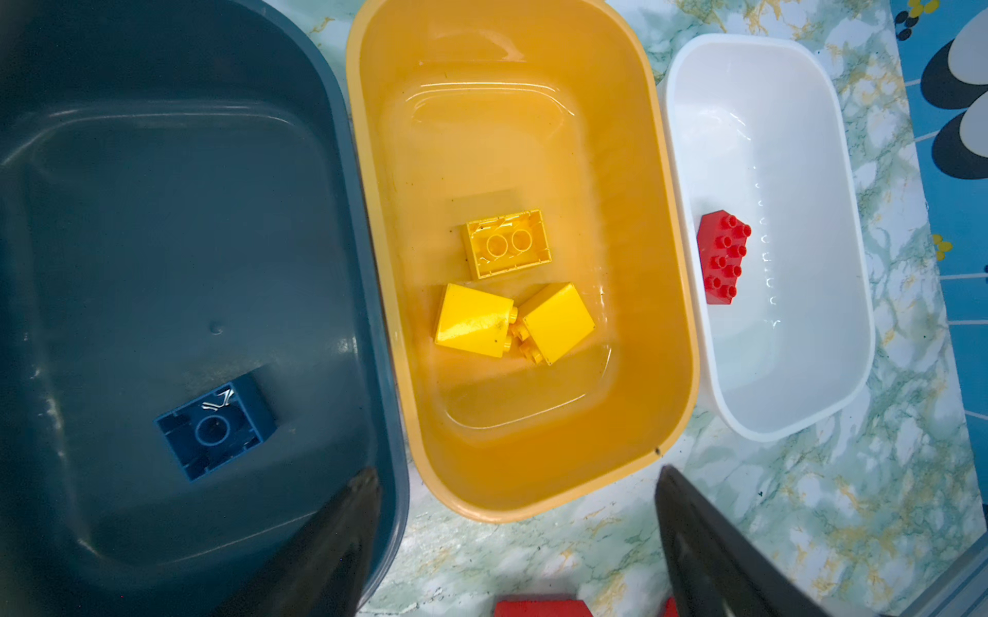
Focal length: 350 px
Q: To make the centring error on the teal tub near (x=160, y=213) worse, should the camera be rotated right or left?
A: right
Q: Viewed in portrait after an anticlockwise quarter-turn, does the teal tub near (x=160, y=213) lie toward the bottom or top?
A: bottom
